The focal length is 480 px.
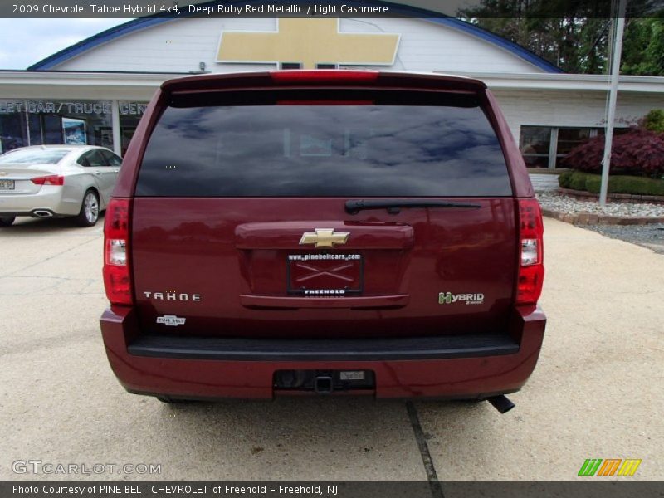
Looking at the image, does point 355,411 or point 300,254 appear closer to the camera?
point 300,254

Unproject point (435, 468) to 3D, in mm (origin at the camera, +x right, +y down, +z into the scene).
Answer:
(541, 1148, 2498)

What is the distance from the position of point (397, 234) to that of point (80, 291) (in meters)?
4.56

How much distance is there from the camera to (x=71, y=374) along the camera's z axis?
3475 mm

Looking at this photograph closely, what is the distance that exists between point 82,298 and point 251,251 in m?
3.83

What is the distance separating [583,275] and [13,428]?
617 centimetres

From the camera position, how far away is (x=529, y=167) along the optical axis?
1544 cm

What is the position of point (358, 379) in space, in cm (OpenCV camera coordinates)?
(12, 60, 221)

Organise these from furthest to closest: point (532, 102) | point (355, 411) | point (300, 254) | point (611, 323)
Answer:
point (532, 102), point (611, 323), point (355, 411), point (300, 254)

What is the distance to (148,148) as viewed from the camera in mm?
2324

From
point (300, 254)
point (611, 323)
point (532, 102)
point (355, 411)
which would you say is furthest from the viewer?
point (532, 102)

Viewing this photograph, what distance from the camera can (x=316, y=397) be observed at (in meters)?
2.24

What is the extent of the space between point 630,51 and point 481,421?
3462 centimetres

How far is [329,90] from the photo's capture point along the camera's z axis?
2.36m

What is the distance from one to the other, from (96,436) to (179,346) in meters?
1.06

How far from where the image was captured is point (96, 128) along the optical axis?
15969 mm

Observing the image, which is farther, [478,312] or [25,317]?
[25,317]

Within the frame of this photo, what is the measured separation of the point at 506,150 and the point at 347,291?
40.8 inches

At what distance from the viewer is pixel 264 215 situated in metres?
2.17

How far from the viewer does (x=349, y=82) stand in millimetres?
2334

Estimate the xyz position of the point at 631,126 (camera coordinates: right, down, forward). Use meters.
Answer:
(9.06, -3.71, 14.46)

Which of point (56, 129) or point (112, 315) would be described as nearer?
point (112, 315)

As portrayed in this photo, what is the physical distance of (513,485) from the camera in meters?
2.37
